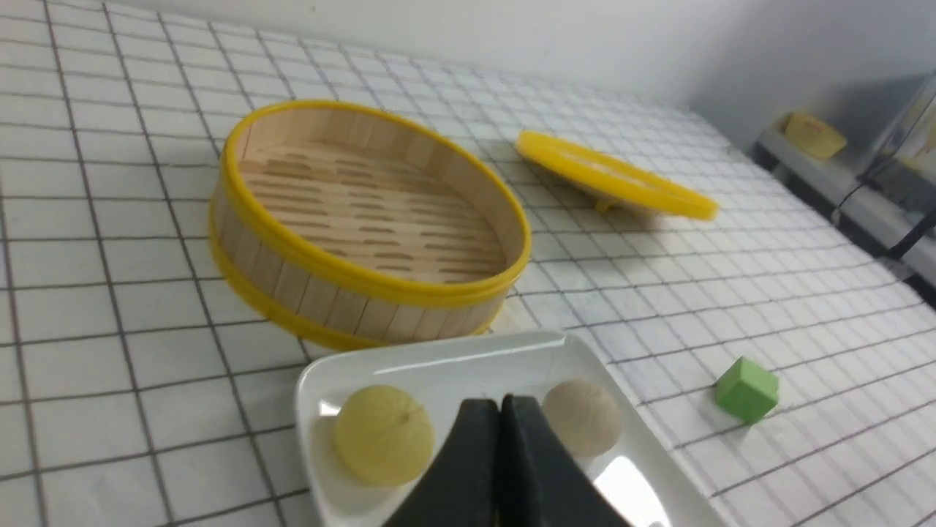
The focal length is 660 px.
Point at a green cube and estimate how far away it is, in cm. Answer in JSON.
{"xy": [746, 386], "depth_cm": 51.1}
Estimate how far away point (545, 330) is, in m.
0.479
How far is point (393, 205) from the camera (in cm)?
50.9
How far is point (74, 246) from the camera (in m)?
0.401
